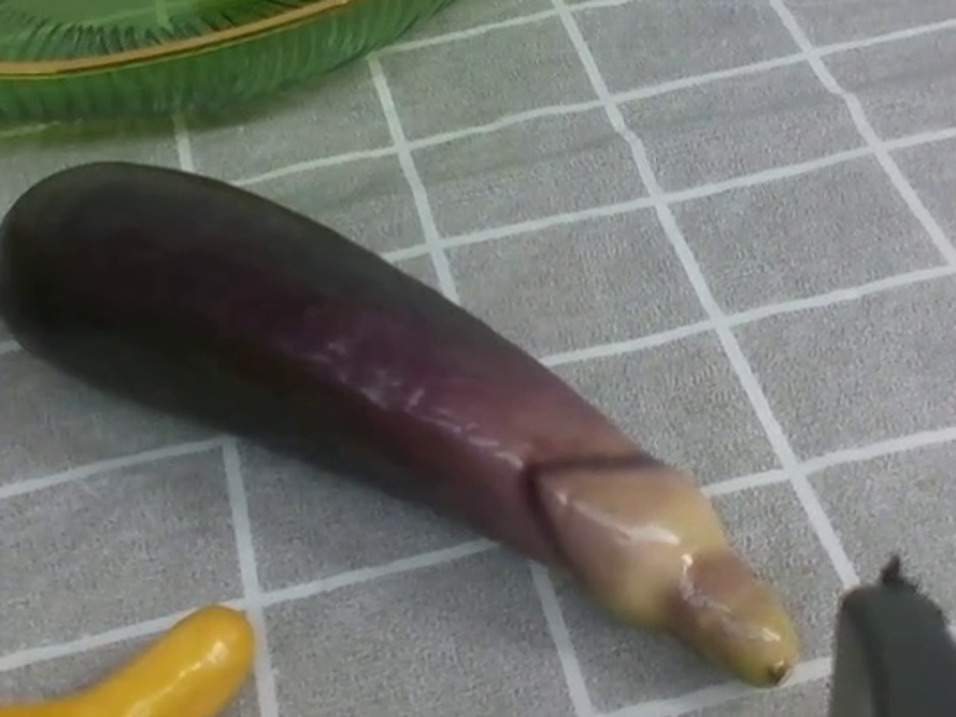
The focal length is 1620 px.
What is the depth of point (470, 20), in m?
0.392
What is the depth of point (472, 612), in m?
0.265
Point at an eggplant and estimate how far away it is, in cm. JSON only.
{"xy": [179, 290], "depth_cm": 28.1}
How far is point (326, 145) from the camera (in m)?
0.363
